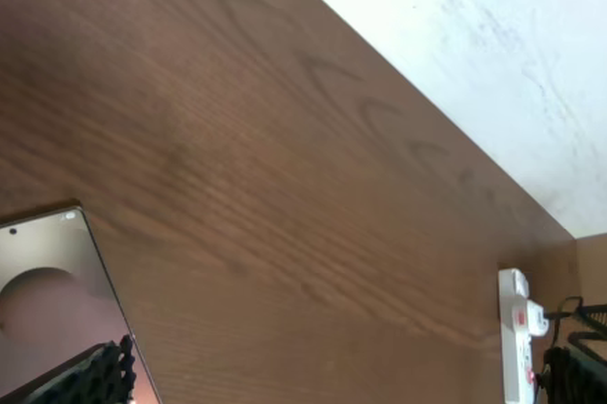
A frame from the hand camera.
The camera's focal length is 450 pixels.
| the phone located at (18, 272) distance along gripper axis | 14 centimeters |
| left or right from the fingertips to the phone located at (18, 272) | left |
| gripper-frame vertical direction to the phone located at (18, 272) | down |
